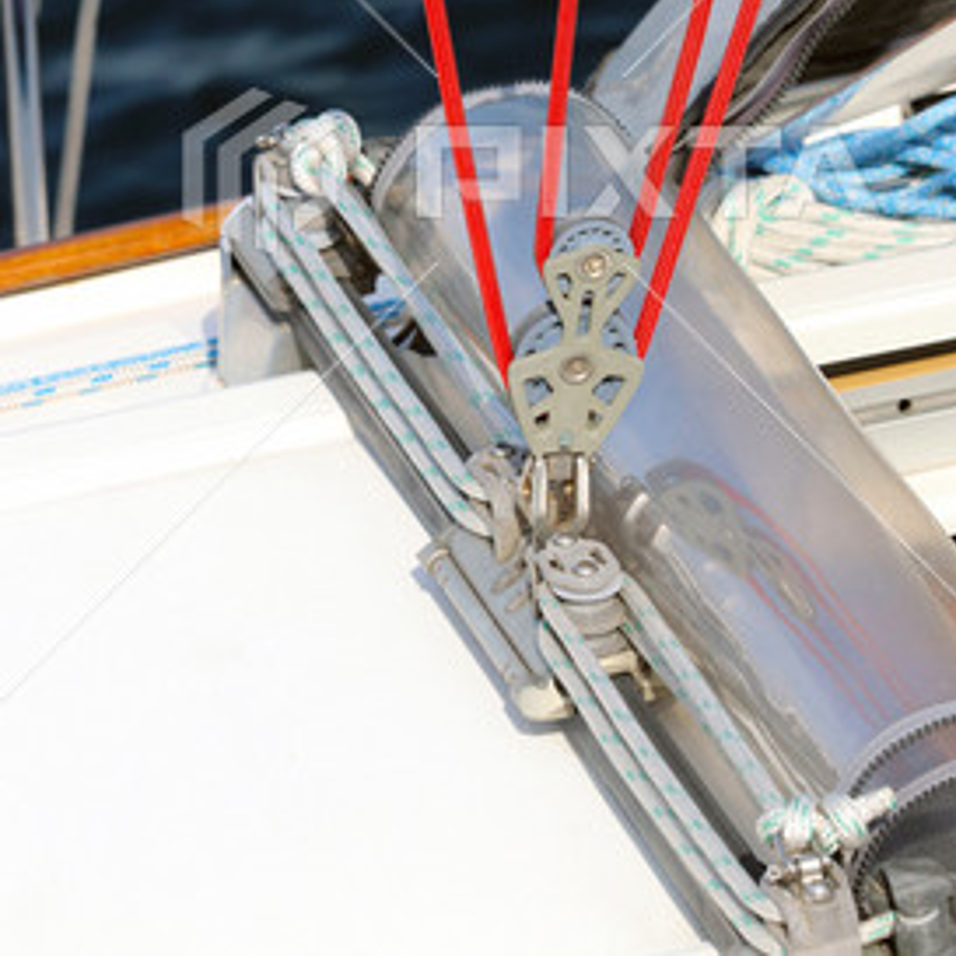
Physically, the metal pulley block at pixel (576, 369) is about 0.6 feet in length.
